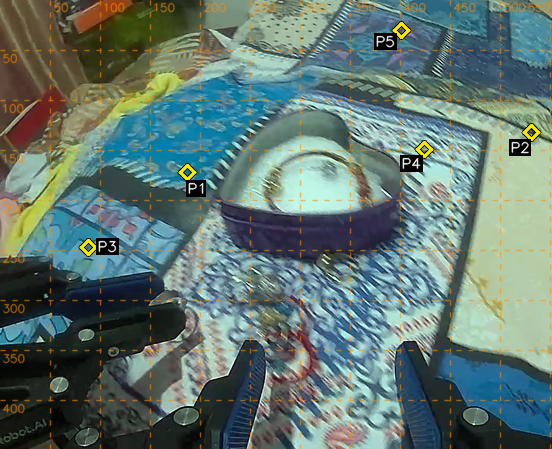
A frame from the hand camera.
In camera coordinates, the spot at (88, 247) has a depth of 0.226 metres.
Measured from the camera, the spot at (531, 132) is 0.240 metres away.
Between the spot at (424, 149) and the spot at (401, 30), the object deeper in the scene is the spot at (401, 30).
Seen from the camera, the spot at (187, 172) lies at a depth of 0.272 metres.
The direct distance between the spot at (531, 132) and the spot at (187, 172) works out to 0.302 metres.
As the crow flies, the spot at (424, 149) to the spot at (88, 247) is 0.256 metres.
